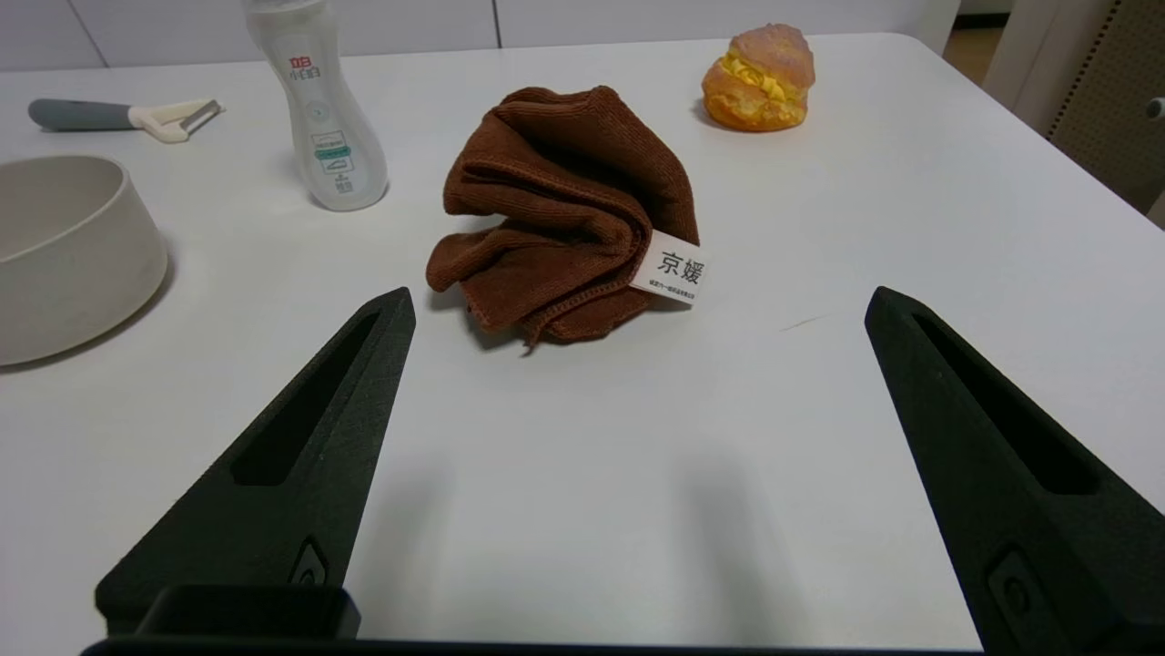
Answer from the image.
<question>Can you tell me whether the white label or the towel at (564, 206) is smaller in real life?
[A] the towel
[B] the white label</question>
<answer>[B] the white label</answer>
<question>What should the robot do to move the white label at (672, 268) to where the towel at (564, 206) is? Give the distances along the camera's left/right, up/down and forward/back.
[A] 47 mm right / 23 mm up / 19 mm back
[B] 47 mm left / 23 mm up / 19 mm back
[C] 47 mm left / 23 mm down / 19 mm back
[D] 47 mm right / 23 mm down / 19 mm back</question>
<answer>[B] 47 mm left / 23 mm up / 19 mm back</answer>
